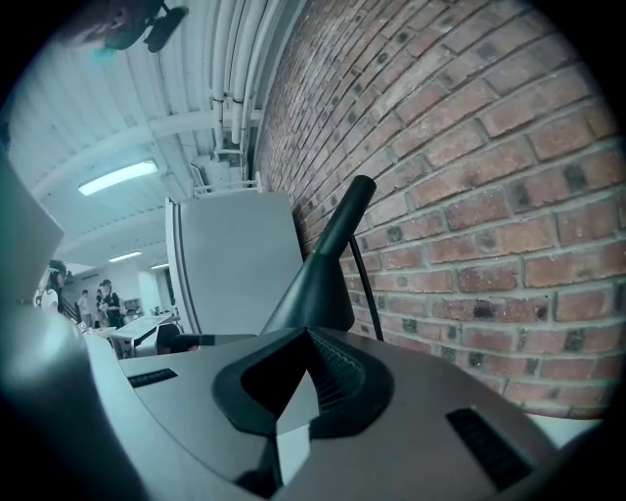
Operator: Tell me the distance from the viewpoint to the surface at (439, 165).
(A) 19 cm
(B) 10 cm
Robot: A
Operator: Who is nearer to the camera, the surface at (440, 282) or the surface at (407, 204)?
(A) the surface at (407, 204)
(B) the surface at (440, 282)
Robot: B
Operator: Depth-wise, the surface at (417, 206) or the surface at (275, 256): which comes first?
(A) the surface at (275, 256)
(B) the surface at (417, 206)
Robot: B
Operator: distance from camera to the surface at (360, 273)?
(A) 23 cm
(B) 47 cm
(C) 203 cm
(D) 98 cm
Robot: A
